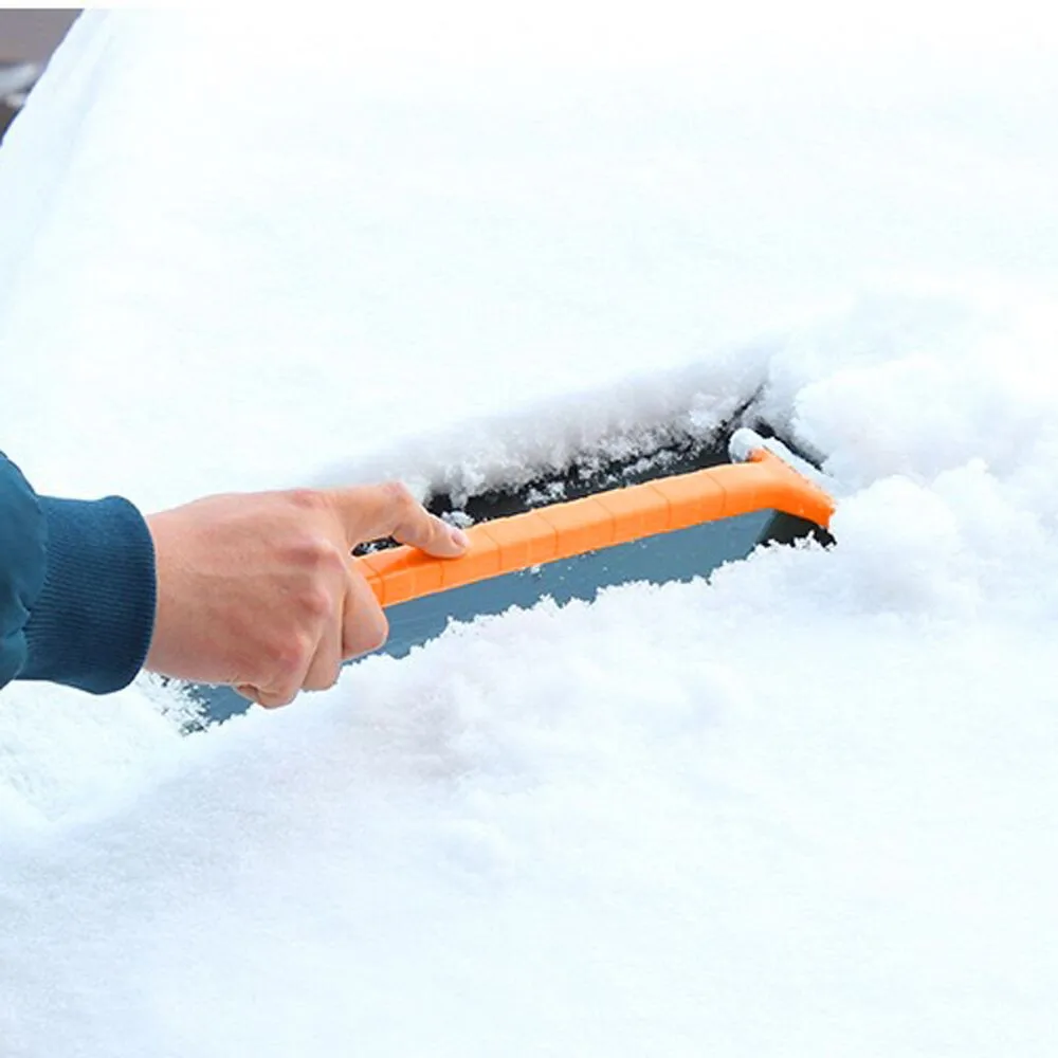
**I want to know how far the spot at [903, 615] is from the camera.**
4.3 feet

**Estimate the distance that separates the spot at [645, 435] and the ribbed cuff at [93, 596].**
1.6 feet

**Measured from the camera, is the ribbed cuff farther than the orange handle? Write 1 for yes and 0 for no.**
0

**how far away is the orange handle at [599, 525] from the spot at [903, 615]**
0.5 feet

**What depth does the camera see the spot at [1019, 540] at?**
4.4 feet

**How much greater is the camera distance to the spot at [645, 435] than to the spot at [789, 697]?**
0.8 feet

